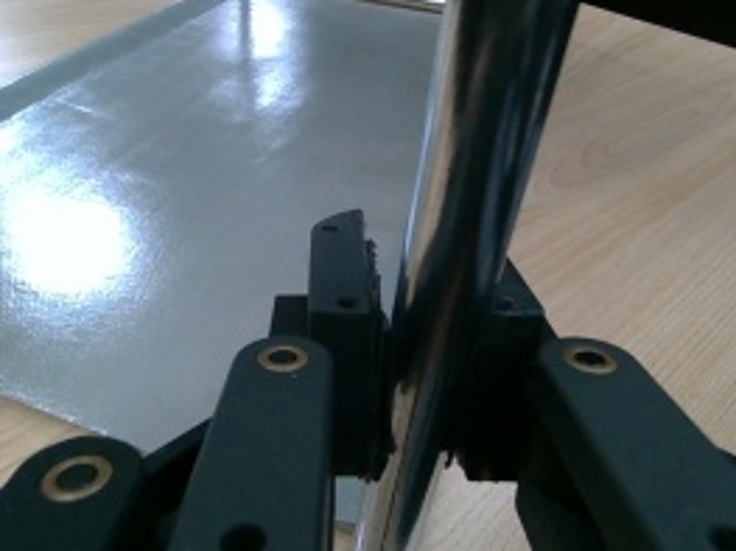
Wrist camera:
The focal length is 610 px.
Operator: Nearer to camera: the point at (549, 420), or the point at (284, 213)?
Robot: the point at (549, 420)
Operator: Distance from camera: which is greater, the chrome rod near (485, 132) or the point at (188, 250)?
Robot: the point at (188, 250)
Operator: How far is the point at (474, 518) from where the picture was taken, in centimeters?
Robot: 16.0 centimetres
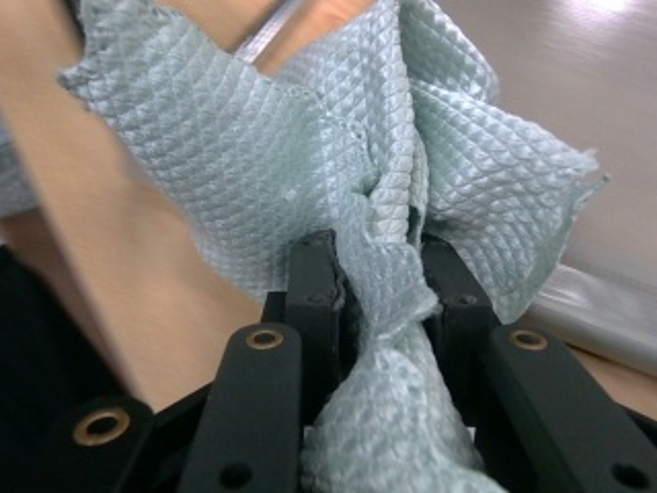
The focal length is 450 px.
Operator: Nearer to camera: the point at (339, 411), or the cloth near (382, 175)?
Robot: the point at (339, 411)
Operator: How far is the point at (405, 150) from where the picture was taken, in centimeters?
Robot: 8.3 centimetres
